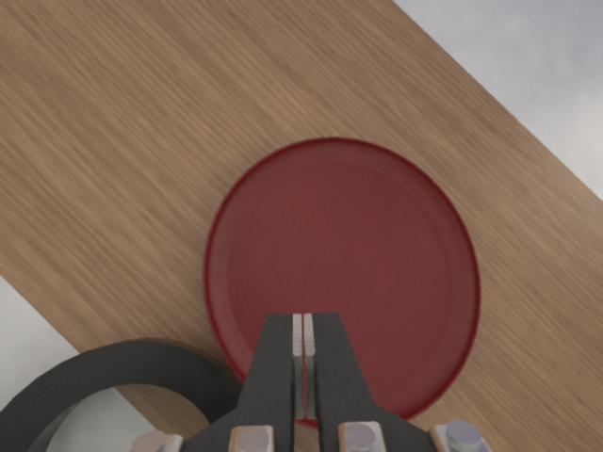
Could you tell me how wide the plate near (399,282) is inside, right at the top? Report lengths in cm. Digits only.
16.1
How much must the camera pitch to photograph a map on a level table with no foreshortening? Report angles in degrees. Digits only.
20
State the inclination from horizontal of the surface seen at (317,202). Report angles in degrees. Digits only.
0
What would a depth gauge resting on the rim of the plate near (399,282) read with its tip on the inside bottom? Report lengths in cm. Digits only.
1.0
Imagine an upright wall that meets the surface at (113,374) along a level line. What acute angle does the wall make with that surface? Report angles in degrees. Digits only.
90
